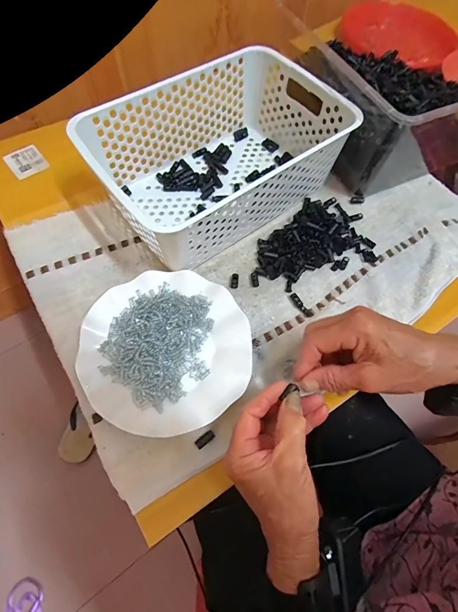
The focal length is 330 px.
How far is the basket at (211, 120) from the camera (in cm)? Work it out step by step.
Opposite edges: (125, 219), (334, 90)
Physical size: about 33.1 cm
Size in the image = sqrt((334 - 125)^2 + (219 - 90)^2) = 246 px
Distance from the camera = focal length * physical size / size in the image = 330 * 33.1 / 246 = 44.4 cm
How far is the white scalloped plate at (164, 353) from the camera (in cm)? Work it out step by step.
Opposite edges: (76, 358), (253, 358)
Physical size: about 19.9 cm
Size in the image = 253 - 76 = 177 px
Distance from the camera = focal length * physical size / size in the image = 330 * 19.9 / 177 = 37.1 cm
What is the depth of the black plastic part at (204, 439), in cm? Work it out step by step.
Opposite edges: (196, 446), (213, 432)
Physical size: about 2.3 cm
Size in the image = sqrt((213 - 196)^2 + (446 - 432)^2) = 22 px
Distance from the camera = focal length * physical size / size in the image = 330 * 2.3 / 22 = 34.5 cm
